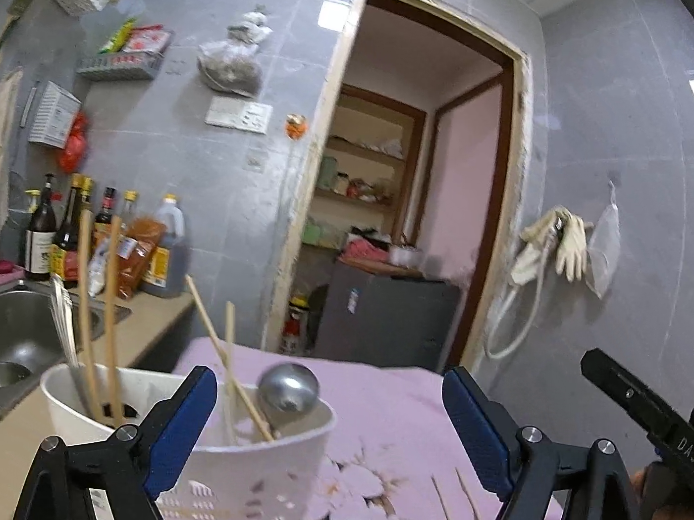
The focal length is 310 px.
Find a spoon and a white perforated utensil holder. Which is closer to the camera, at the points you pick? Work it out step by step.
Spoon: at (288, 391), depth ≈ 19.5 cm
White perforated utensil holder: at (238, 502), depth ≈ 13.9 cm
Comparison: 13.9 < 19.5
Answer: white perforated utensil holder
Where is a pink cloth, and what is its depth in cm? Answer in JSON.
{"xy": [395, 438], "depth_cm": 36.1}
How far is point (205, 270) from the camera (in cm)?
77.2
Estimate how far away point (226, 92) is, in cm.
67.0
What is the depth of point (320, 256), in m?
2.158
